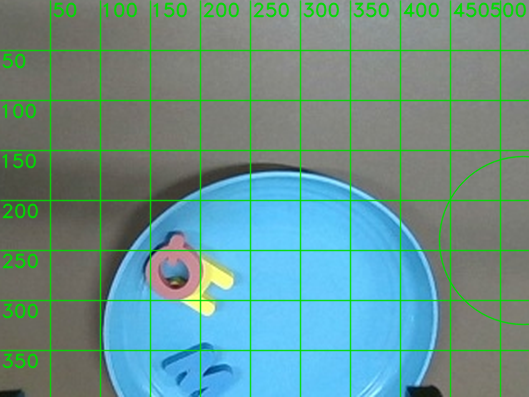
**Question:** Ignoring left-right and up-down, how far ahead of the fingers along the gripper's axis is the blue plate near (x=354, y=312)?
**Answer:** ~22.9 cm

